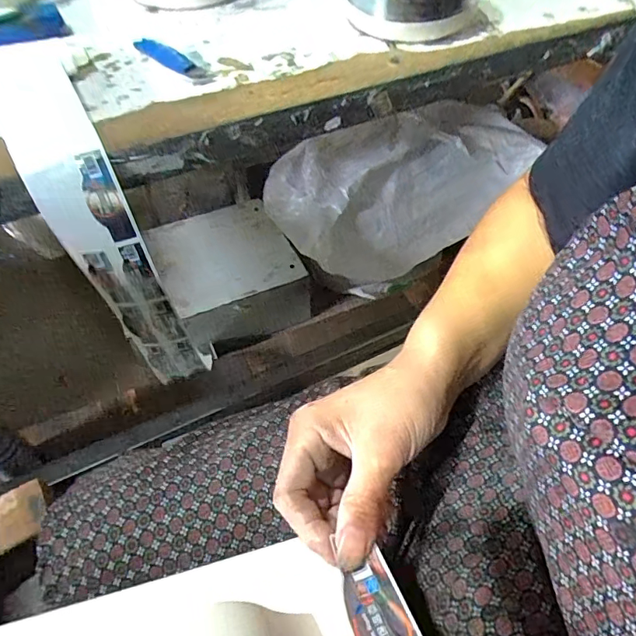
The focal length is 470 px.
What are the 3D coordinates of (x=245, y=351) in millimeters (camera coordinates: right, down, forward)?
(-139, 65, 896)

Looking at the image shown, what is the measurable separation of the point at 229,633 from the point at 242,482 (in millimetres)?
151

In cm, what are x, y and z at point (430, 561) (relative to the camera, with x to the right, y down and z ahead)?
(7.0, 15.2, 29.2)

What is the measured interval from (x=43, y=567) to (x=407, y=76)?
0.54 m

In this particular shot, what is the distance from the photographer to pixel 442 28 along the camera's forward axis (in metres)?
0.52

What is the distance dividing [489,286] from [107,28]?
2.174ft

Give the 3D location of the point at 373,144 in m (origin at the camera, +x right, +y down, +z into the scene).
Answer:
(0.084, -0.264, 0.711)

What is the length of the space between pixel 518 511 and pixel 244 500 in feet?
0.57

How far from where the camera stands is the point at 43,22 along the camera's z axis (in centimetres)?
52.0

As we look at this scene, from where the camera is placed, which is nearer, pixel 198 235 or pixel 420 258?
pixel 420 258

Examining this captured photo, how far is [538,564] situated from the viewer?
246 mm

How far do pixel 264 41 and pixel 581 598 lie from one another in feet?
2.65

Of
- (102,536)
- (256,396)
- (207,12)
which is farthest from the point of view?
(256,396)

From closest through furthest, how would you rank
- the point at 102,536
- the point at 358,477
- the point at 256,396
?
the point at 358,477
the point at 102,536
the point at 256,396

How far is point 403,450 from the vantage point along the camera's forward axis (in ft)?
0.77

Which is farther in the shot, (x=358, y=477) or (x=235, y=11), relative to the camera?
(x=235, y=11)

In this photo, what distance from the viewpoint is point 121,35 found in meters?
0.66

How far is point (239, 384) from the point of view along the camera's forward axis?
83.0 cm

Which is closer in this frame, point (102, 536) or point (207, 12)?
point (102, 536)

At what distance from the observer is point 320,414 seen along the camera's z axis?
0.26 metres

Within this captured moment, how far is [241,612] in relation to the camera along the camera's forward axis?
0.598ft

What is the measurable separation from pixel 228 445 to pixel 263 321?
68.8cm

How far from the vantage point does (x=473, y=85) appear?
55.5 cm
